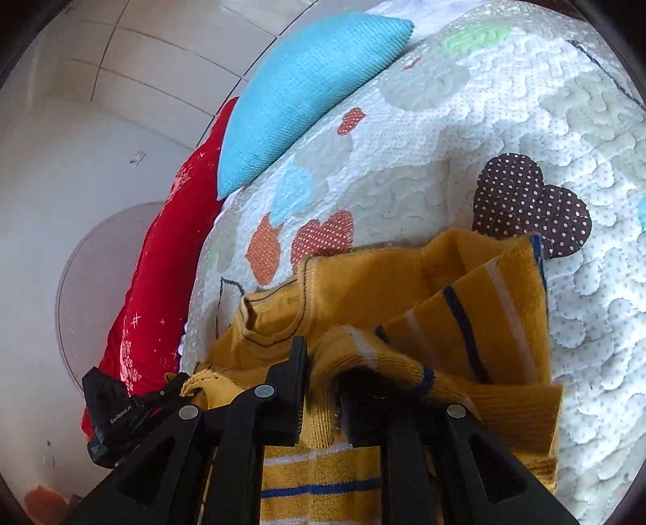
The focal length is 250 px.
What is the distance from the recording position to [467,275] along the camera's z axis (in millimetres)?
88

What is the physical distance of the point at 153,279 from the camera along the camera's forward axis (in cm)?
50.9

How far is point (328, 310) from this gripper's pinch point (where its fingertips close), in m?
0.041

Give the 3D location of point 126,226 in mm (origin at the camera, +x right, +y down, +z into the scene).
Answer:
(-1261, -337, 1245)

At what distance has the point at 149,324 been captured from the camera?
1.565ft

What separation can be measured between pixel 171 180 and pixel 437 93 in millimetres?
2036

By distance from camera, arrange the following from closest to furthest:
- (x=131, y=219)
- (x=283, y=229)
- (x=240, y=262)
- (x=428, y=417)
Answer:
(x=428, y=417) < (x=283, y=229) < (x=240, y=262) < (x=131, y=219)

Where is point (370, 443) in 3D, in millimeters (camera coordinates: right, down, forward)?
(16, 51, 64)

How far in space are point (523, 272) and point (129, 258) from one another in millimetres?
1690

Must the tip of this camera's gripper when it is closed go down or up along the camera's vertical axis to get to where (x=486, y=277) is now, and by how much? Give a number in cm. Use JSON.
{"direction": "up", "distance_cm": 3.7}

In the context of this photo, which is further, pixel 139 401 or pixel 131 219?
pixel 131 219

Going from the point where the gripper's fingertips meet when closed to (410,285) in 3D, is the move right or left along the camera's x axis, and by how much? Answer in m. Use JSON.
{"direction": "right", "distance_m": 0.048}

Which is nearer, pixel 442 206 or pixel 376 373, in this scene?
pixel 376 373

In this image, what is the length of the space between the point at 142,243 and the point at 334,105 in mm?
1543

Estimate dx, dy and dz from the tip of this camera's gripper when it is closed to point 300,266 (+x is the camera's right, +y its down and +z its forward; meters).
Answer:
(-0.016, -0.046, 0.068)

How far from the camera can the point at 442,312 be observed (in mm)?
96

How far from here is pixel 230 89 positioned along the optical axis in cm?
139.0

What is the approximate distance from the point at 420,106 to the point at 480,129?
0.070m

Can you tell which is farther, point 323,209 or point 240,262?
point 240,262

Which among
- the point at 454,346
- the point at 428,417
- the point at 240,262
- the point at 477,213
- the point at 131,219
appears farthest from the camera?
the point at 131,219

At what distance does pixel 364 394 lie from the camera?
0.078 meters

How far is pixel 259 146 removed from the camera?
1.139 ft

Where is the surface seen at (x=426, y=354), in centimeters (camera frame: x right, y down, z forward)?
(4.8, 3.4, 10.1)

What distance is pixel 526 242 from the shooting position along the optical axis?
0.069 metres

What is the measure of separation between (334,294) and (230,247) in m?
0.308

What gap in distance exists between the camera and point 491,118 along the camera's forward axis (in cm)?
11.4

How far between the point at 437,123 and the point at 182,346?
633 millimetres
